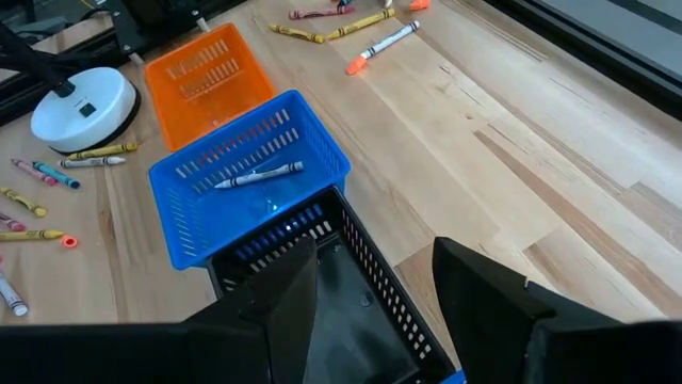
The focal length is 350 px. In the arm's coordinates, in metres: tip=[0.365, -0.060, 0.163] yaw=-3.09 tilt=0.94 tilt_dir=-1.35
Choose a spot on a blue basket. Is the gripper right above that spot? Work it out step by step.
Blue basket: at (278, 137)
Going straight down, the gripper lands at: (411, 334)
Error right in the picture ≈ -0.113 m
Error up in the picture ≈ 0.189 m
Picture right, in the arm's axes = (cos(yaw), sin(yaw)) = (cos(-3.09), sin(-3.09)) = (-0.999, -0.052)
Picture up, in the arm's axes = (-sin(yaw), cos(yaw)) = (0.052, -0.999)
Move = error right · picture right + error up · picture up = -0.113 · (-0.999, -0.052) + 0.189 · (0.052, -0.999) = (0.123, -0.183) m
Goal = tip + move = (0.365, -0.060) + (0.123, -0.183) = (0.488, -0.243) m
Distance to move = √(0.123² + (-0.183)²) = 0.220 m
Lined up (within 0.02 m)? 0.220 ≥ 0.02, so no
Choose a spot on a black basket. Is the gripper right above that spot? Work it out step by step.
Black basket: at (375, 346)
Going straight down, the gripper lands at: (411, 334)
Error right in the picture ≈ -0.028 m
Error up in the picture ≈ -0.003 m
Picture right, in the arm's axes = (cos(yaw), sin(yaw)) = (cos(-3.09), sin(-3.09)) = (-0.999, -0.052)
Picture up, in the arm's axes = (-sin(yaw), cos(yaw)) = (0.052, -0.999)
Move = error right · picture right + error up · picture up = -0.028 · (-0.999, -0.052) + (-0.003) · (0.052, -0.999) = (0.028, 0.004) m
Goal = tip + move = (0.365, -0.060) + (0.028, 0.004) = (0.393, -0.056) m
Distance to move = √(0.028² + 0.004²) = 0.028 m
Lined up (within 0.02 m)? 0.028 ≥ 0.02, so no
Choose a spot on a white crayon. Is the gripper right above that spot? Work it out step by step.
White crayon: at (294, 166)
Going straight down, the gripper lands at: (411, 334)
Error right in the picture ≈ -0.100 m
Error up in the picture ≈ 0.160 m
Picture right, in the arm's axes = (cos(yaw), sin(yaw)) = (cos(-3.09), sin(-3.09)) = (-0.999, -0.052)
Picture up, in the arm's axes = (-sin(yaw), cos(yaw)) = (0.052, -0.999)
Move = error right · picture right + error up · picture up = -0.100 · (-0.999, -0.052) + 0.160 · (0.052, -0.999) = (0.108, -0.155) m
Goal = tip + move = (0.365, -0.060) + (0.108, -0.155) = (0.473, -0.215) m
Distance to move = √(0.108² + (-0.155)²) = 0.189 m
Lined up (within 0.02 m)? 0.189 ≥ 0.02, so no
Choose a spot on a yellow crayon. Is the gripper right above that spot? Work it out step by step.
Yellow crayon: at (354, 28)
Going straight down, the gripper lands at: (411, 334)
Error right in the picture ≈ -0.038 m
Error up in the picture ≈ 0.366 m
Picture right, in the arm's axes = (cos(yaw), sin(yaw)) = (cos(-3.09), sin(-3.09)) = (-0.999, -0.052)
Picture up, in the arm's axes = (-sin(yaw), cos(yaw)) = (0.052, -0.999)
Move = error right · picture right + error up · picture up = -0.038 · (-0.999, -0.052) + 0.366 · (0.052, -0.999) = (0.057, -0.364) m
Goal = tip + move = (0.365, -0.060) + (0.057, -0.364) = (0.422, -0.424) m
Distance to move = √(0.057² + (-0.364)²) = 0.368 m
Lined up (within 0.02 m)? 0.368 ≥ 0.02, so no
